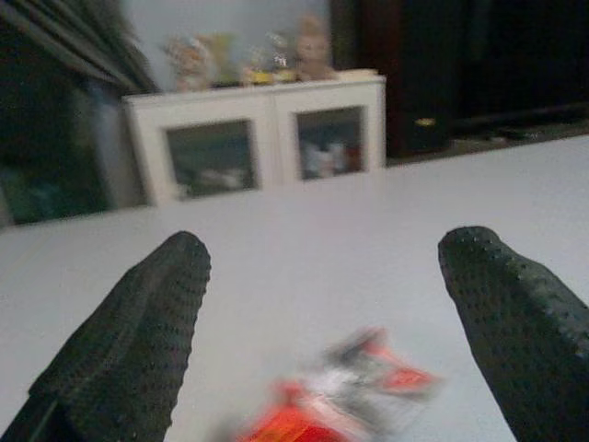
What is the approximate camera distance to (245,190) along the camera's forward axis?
3.457ft

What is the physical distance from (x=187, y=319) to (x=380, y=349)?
0.207 m

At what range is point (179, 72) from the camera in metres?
1.109

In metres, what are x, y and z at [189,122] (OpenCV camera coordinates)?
(-0.264, -0.253, 0.935)

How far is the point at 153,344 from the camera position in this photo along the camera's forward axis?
6.9 cm

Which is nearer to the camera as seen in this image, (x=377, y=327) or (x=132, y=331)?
(x=132, y=331)

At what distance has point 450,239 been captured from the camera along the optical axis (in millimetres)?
98

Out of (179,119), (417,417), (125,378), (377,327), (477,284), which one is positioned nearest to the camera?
(125,378)

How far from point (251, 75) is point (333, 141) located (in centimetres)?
34.2

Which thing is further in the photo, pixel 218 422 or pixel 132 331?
pixel 218 422

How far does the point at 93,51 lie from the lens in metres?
1.052

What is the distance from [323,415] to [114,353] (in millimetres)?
185

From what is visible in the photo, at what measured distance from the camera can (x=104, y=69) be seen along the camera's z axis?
107.7 cm

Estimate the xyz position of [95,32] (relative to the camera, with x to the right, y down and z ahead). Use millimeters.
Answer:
(-557, -533, 1040)

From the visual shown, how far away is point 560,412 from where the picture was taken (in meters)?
0.061

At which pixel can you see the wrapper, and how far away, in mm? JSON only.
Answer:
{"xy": [341, 401], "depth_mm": 223}

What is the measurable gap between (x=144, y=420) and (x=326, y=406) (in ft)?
0.583

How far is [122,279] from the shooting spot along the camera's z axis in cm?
7.7
